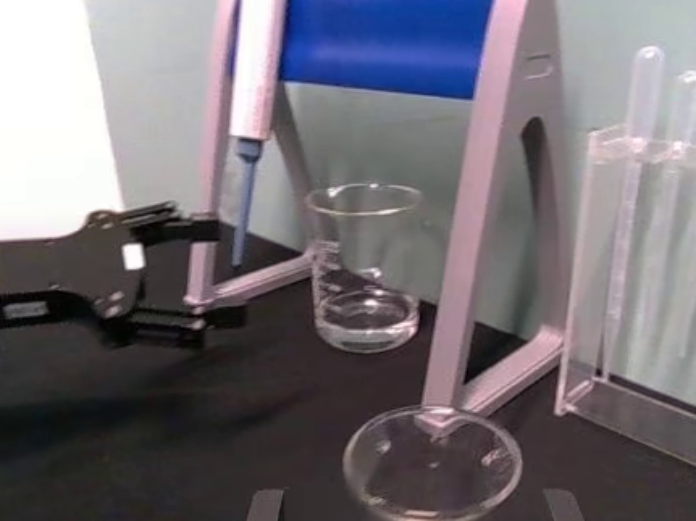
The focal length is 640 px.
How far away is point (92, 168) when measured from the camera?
1.057 m

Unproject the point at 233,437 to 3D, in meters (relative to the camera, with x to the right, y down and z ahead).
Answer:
(-0.074, 0.115, 0.408)

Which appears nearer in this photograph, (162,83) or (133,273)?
(133,273)

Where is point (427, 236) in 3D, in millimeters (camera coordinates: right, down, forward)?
(73, -21, 580)

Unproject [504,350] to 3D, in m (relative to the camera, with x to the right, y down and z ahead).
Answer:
(0.127, 0.073, 0.504)

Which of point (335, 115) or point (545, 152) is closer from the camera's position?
point (545, 152)

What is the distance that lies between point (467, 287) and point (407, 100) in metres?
0.238

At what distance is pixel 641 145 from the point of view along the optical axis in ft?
1.149

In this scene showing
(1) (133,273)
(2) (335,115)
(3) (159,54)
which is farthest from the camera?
(3) (159,54)

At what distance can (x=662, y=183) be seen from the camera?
394 mm

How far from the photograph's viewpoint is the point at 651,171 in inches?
15.57

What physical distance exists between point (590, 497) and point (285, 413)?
20.2 centimetres

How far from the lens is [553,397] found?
17.10 inches

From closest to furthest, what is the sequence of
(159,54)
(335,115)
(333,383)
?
(333,383), (335,115), (159,54)

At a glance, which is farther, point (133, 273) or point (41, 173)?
point (41, 173)

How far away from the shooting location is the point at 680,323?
0.414m

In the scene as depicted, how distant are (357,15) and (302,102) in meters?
0.225

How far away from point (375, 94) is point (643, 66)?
279mm

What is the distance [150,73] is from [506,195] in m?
0.584

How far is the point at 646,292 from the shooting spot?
424mm

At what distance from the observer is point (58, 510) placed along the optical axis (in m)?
0.354

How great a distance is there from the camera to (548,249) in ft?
1.467

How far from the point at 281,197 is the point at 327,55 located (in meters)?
0.289
